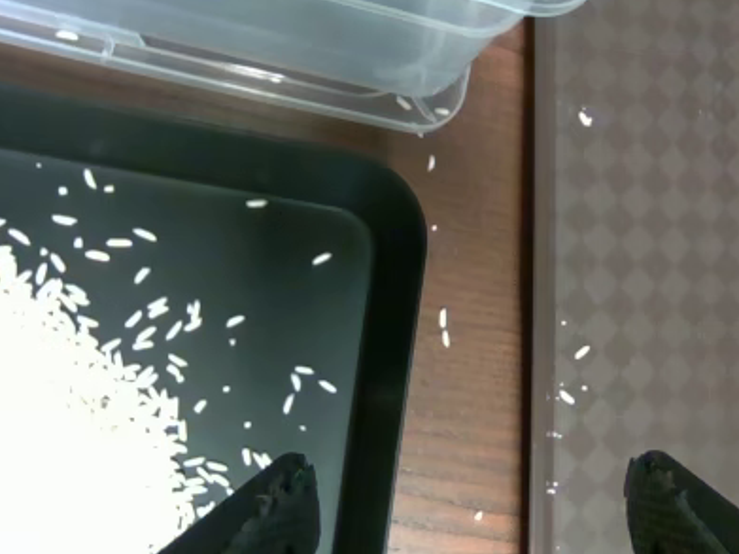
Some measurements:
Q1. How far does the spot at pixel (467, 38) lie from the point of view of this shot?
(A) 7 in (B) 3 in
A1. (A) 7 in

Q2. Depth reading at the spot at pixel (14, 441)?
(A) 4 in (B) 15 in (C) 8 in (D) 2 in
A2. (C) 8 in

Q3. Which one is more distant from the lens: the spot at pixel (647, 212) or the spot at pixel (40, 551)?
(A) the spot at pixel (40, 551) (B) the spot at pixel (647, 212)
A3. (B) the spot at pixel (647, 212)

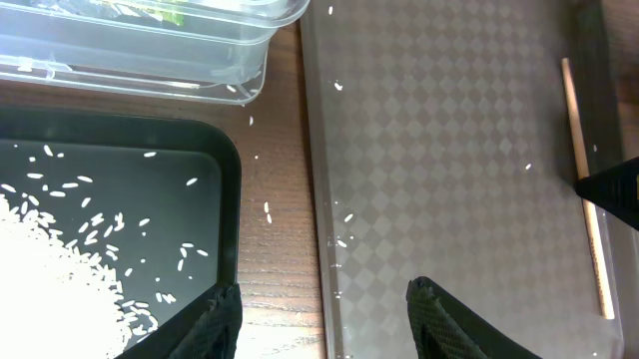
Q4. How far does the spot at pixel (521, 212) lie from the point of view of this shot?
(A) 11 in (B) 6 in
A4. (A) 11 in

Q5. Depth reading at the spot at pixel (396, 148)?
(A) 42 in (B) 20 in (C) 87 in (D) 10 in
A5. (D) 10 in

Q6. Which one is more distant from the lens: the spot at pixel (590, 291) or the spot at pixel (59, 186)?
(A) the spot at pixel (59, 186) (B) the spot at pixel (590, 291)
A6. (B) the spot at pixel (590, 291)

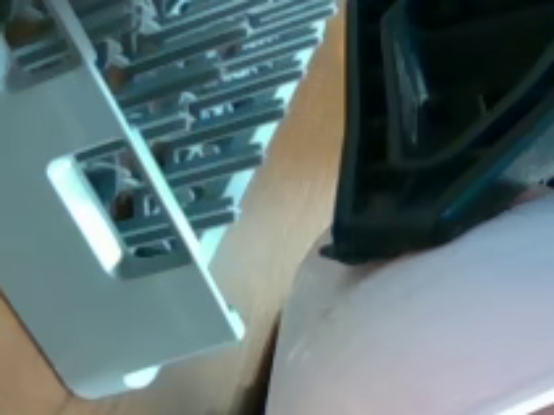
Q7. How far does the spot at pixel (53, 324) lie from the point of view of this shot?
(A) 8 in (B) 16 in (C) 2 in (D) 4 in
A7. (B) 16 in

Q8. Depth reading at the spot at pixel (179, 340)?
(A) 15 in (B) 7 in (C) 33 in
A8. (A) 15 in

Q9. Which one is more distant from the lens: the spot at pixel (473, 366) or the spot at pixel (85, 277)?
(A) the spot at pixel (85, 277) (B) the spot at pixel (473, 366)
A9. (A) the spot at pixel (85, 277)

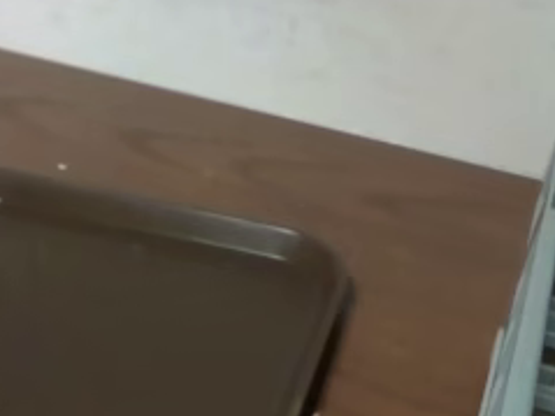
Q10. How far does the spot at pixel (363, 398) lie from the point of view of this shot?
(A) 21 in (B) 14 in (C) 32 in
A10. (B) 14 in

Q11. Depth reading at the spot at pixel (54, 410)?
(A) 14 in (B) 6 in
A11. (A) 14 in

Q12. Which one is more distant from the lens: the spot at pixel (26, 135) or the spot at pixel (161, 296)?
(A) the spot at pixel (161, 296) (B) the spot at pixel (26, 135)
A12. (B) the spot at pixel (26, 135)

